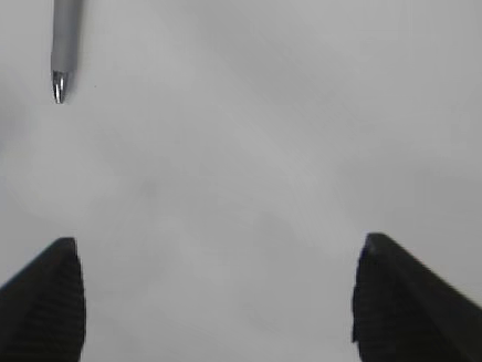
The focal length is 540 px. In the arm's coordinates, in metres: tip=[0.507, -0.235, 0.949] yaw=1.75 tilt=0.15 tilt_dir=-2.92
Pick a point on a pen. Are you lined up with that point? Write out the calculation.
Pen: at (67, 30)
Spot straight below the gripper: (211, 102)
Gap right in the picture ≈ -0.068 m
Gap up in the picture ≈ 0.036 m
Picture right, in the arm's axes = (cos(yaw), sin(yaw)) = (cos(1.75), sin(1.75)) = (-0.178, 0.984)
Picture up, in the arm's axes = (-sin(yaw), cos(yaw)) = (-0.984, -0.178)
Move = gap right * picture right + gap up * picture up = -0.068 * (-0.178, 0.984) + 0.036 * (-0.984, -0.178) = (-0.023, -0.073) m
Target = tip + move = (0.507, -0.235) + (-0.023, -0.073) = (0.484, -0.308) m
Length of the move = sqrt((-0.023)^2 + (-0.073)^2) = 0.077 m
Lined up (within 0.02 m)? 0.077 >= 0.02, so no
